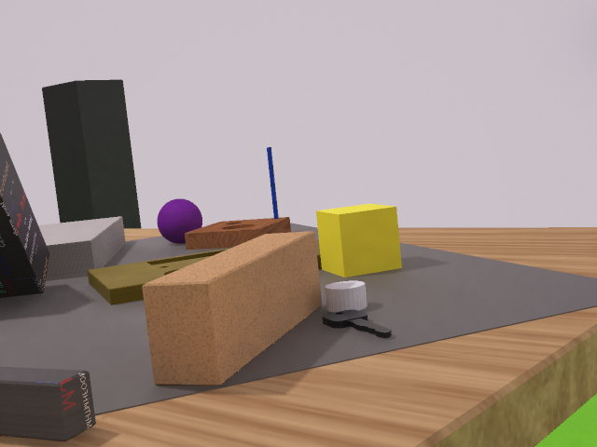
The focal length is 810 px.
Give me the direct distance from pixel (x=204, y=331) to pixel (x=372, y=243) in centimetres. Roughly 22.3 centimetres
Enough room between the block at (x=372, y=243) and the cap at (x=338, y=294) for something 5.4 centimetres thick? Yep
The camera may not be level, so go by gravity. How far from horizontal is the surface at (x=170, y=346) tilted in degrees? Roughly 90°
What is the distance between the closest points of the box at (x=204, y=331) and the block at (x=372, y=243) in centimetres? Roughly 7.9 centimetres
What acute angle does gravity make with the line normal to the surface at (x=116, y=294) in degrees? Roughly 90°
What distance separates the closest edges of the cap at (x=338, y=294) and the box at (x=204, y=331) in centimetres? Roughly 0.5 centimetres
